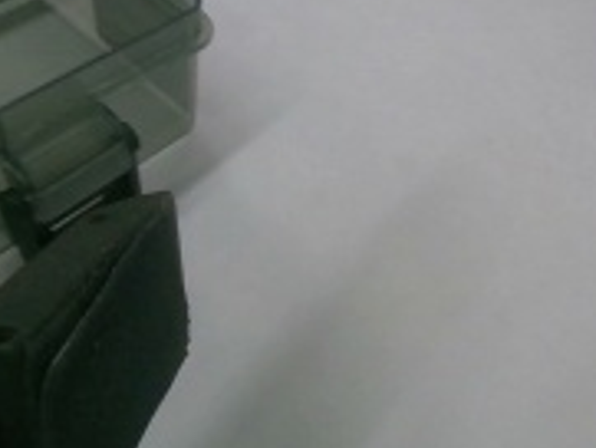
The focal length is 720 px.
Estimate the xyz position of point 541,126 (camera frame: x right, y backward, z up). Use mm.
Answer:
(70, -197, 28)

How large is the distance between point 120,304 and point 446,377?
94 millimetres

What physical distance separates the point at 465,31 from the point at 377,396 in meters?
0.12

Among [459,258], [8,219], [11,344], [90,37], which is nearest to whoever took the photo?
[11,344]

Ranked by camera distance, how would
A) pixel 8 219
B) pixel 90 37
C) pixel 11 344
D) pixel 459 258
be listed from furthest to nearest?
pixel 90 37 → pixel 459 258 → pixel 8 219 → pixel 11 344

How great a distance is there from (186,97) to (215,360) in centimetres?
5.9

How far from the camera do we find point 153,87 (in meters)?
0.15

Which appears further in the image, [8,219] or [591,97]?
[591,97]

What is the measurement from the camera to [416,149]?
0.614ft

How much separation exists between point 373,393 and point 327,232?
0.131ft

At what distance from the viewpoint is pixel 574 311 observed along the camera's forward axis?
0.17m

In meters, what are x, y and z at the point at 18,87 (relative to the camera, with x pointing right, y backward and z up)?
(-0.067, -0.183, 0.034)

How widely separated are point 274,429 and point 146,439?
2.4 cm

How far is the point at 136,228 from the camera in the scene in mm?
86

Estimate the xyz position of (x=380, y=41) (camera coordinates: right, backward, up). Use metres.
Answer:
(0.024, -0.207, 0.054)

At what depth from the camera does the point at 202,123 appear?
7.23 inches

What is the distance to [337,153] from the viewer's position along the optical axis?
184mm

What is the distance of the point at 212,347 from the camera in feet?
0.50

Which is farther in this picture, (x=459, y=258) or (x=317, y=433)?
(x=459, y=258)

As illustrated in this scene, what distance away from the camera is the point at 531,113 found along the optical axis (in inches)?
7.85

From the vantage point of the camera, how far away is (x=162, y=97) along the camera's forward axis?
6.11 inches

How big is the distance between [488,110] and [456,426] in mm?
92
